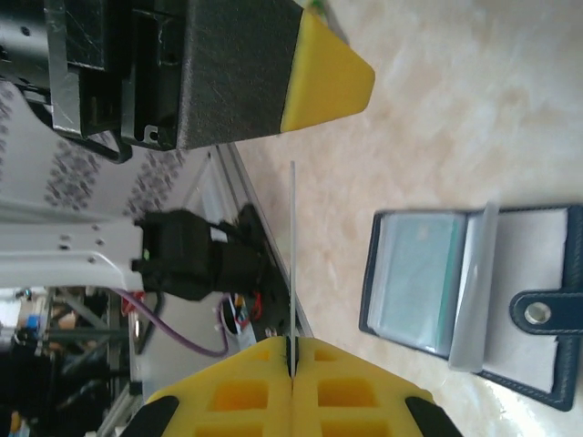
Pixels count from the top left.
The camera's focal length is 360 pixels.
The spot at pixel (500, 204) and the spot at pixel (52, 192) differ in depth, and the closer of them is the spot at pixel (500, 204).
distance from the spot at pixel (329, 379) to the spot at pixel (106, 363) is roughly three hundred twenty-three centimetres
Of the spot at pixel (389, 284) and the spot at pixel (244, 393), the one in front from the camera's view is the spot at pixel (244, 393).
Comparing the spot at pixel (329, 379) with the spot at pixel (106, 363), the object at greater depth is the spot at pixel (106, 363).
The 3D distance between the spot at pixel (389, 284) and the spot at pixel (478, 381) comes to nine centimetres.
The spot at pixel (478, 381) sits twenty-three centimetres from the camera.
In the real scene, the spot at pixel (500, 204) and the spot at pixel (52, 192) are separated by sixty-seven centimetres, point to point.
